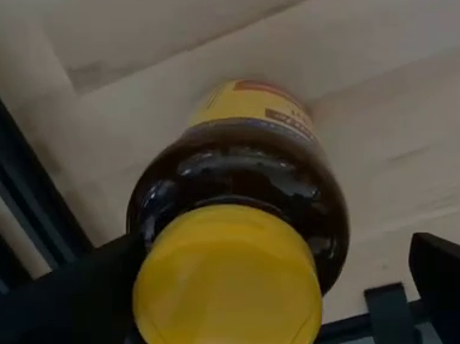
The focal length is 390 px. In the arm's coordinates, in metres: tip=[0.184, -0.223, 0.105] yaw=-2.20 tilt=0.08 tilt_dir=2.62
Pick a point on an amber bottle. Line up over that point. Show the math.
Amber bottle: pixel (239, 193)
Where the gripper would land: (283, 252)
Gap right in the image ~ -0.012 m
Gap up in the image ~ 0.016 m
Image right, in the arm's axes = (cos(yaw), sin(yaw)) = (cos(-2.20), sin(-2.20)) = (-0.589, -0.808)
Image up, in the arm's axes = (-sin(yaw), cos(yaw)) = (0.808, -0.589)
Move = gap right * image right + gap up * image up = -0.012 * (-0.589, -0.808) + 0.016 * (0.808, -0.589) = (0.020, 0.000) m
Target = tip + move = (0.184, -0.223) + (0.020, 0.000) = (0.204, -0.223) m
Length of the move = sqrt(0.020**2 + 0.000**2) = 0.02000 m
Lined up to begin with (within 0.02 m)? 0.02000 >= 0.02, so no
